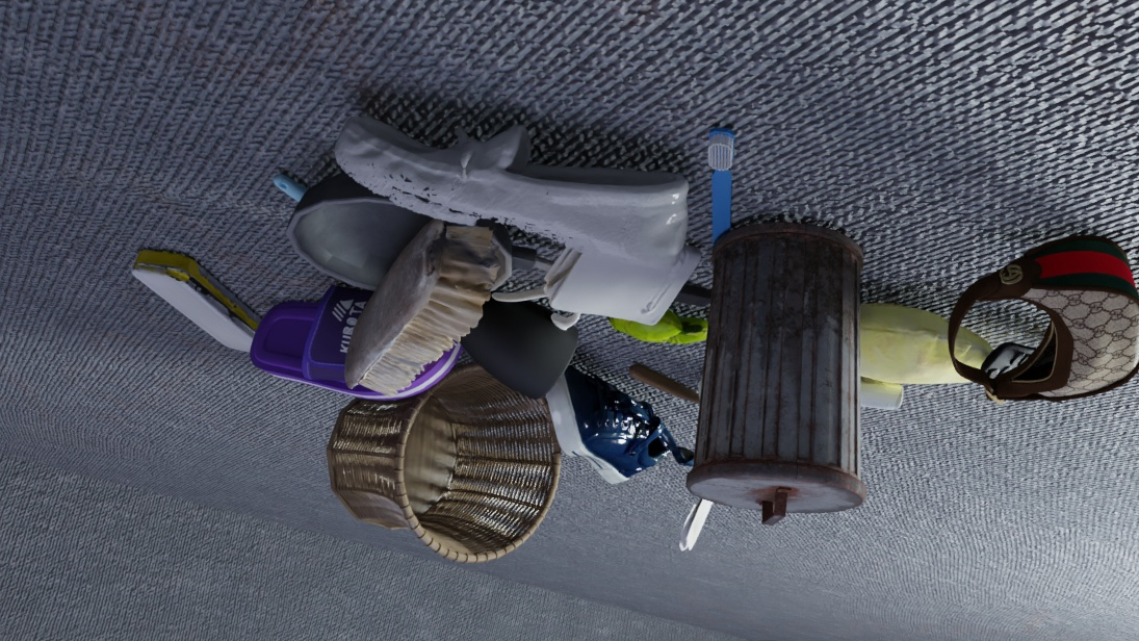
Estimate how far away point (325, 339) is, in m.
0.919
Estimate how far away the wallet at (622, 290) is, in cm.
76.5
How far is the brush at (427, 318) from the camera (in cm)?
77.2
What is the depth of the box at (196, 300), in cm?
104.5
